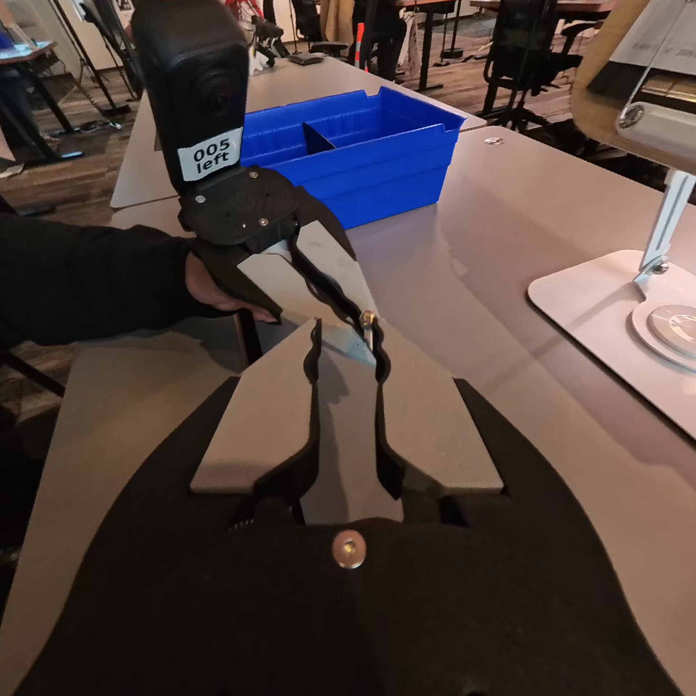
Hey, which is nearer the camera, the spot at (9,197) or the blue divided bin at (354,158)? blue divided bin at (354,158)
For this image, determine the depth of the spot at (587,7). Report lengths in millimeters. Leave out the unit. 1671
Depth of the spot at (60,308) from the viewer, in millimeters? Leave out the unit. 278
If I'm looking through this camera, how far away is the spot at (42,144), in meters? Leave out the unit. 2.87
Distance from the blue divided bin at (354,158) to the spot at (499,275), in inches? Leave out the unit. 8
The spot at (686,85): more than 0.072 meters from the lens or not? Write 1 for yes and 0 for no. 1
